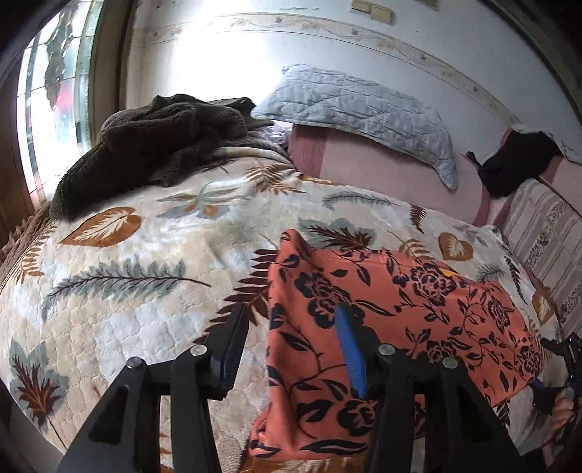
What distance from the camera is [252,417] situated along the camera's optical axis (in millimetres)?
145

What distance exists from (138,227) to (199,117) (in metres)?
0.363

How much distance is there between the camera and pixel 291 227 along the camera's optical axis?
1.234 ft

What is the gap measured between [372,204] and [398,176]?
0.613 ft

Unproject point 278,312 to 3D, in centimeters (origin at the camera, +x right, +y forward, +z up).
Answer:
(-1.0, 19.7, -5.6)

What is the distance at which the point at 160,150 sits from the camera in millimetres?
390

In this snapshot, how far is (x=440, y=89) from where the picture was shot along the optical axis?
602 millimetres

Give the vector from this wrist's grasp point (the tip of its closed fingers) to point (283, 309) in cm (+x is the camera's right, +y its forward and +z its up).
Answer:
(-0.5, 7.0, -1.9)

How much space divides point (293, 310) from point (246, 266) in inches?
3.99

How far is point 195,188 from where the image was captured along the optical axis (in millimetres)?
408

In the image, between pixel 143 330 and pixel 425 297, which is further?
pixel 425 297

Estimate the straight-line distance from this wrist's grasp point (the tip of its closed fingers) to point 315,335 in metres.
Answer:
0.077

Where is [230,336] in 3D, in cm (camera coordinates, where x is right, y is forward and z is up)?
(-2.4, 8.2, -3.4)

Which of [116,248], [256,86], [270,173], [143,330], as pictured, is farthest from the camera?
[256,86]

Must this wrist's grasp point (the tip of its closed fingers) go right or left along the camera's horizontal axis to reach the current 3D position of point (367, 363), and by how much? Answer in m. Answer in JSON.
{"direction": "right", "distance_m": 0.028}

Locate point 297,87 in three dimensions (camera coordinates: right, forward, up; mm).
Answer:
(19, 475, 428)

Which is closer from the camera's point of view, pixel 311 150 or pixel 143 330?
pixel 143 330

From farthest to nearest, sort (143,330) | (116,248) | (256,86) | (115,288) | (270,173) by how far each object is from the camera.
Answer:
(256,86), (270,173), (116,248), (115,288), (143,330)

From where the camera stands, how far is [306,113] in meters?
0.494

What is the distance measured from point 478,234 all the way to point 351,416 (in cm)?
75.2

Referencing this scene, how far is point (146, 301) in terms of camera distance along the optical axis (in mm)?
204

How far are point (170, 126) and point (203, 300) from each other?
0.399 meters

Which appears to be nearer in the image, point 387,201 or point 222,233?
point 222,233

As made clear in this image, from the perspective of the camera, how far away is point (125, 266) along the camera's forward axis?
23.2cm

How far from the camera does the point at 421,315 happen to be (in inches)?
9.28

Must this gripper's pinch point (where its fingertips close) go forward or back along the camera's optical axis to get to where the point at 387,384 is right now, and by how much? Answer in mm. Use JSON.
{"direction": "back", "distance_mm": 73}

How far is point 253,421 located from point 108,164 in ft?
1.535
